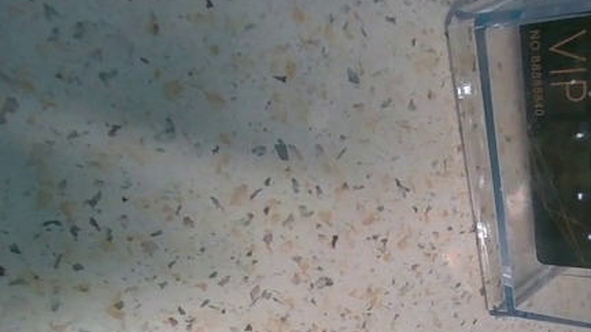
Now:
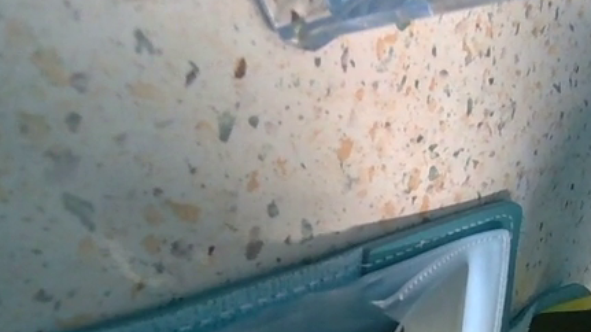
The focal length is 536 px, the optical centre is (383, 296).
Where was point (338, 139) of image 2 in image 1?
out of view
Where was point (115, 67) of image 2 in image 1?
[447, 321]
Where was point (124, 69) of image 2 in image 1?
[449, 322]
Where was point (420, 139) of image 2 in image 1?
out of view
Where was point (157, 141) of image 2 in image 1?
out of view
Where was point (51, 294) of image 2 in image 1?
out of view
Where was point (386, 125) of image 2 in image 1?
out of view
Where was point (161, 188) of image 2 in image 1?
out of view
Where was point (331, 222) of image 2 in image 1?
out of view
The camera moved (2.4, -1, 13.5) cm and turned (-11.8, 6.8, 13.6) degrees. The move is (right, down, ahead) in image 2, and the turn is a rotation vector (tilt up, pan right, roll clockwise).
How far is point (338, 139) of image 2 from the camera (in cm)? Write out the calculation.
Match in image 1: out of view, so can't triangulate
Depth ≈ 8.0 cm
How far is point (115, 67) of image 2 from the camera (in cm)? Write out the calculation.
Match in image 1: (447, 321)
Lens distortion: small
Corrected for the turn = (447, 321) rotated by (11.8, -6.8, -13.6) degrees = (375, 203)
Shift in x = 375 − 115 = 260 px
Pixels from centre = 375 − 383 = -8 px
Depth = (focal length × move right − pixels from centre × move ahead) ÷ shift = (536 × 2.4 − (-8) × 13.5) ÷ 260 = (1286.4 − (-108)) ÷ 260 = 1394.4 ÷ 260 = 5.4 cm
